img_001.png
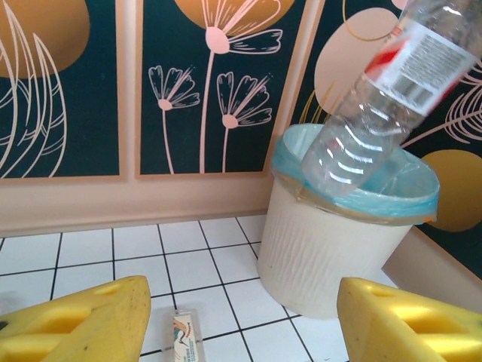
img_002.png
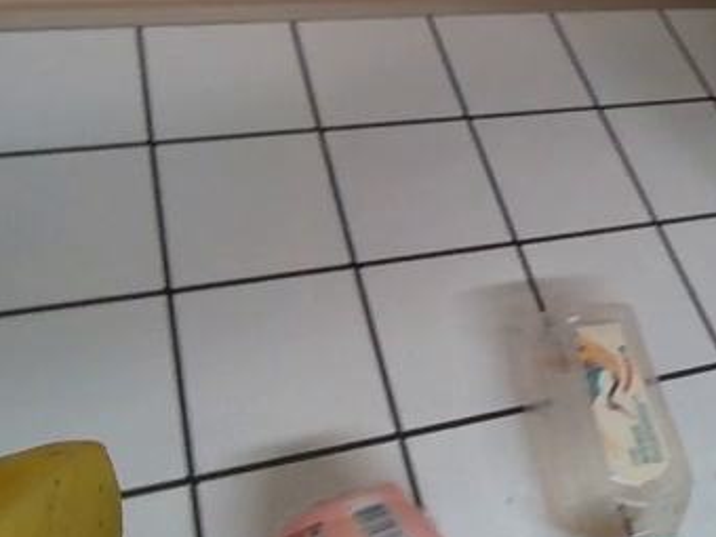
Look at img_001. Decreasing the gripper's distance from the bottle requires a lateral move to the right.
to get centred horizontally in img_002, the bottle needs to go left.
